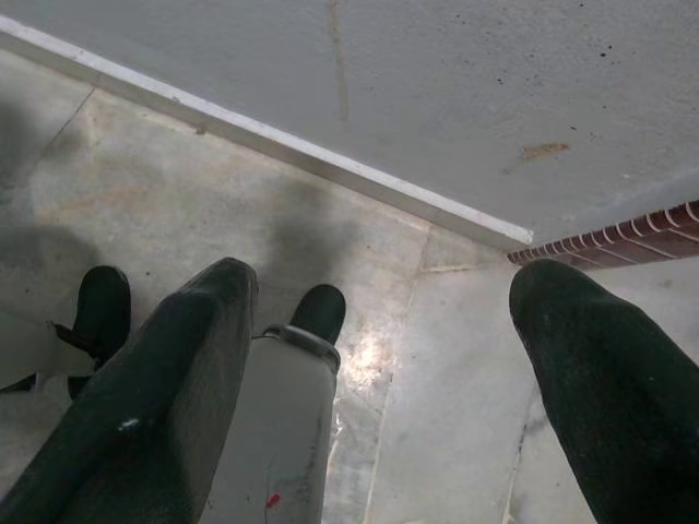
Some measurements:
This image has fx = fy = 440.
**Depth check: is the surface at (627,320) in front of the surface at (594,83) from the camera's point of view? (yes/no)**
Yes

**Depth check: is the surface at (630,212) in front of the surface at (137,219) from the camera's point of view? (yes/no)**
Yes

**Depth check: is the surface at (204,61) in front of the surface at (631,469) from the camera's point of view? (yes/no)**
No

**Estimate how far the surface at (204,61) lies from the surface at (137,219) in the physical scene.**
About 29.9 cm

